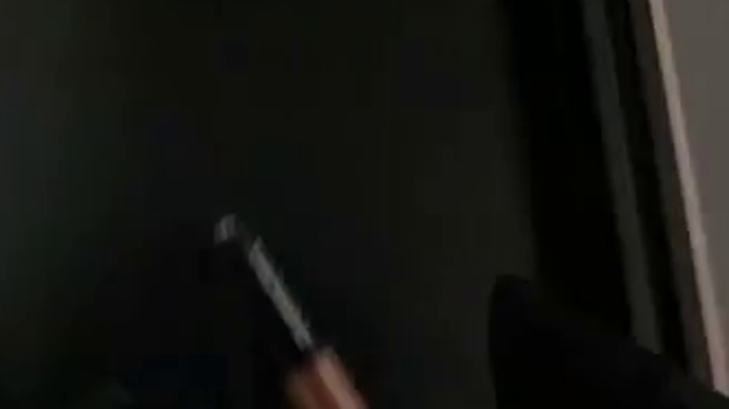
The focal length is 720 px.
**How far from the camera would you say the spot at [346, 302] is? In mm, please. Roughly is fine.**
164 millimeters

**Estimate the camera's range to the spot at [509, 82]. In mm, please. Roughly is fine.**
185 millimeters

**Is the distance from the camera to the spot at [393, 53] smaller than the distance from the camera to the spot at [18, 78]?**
no

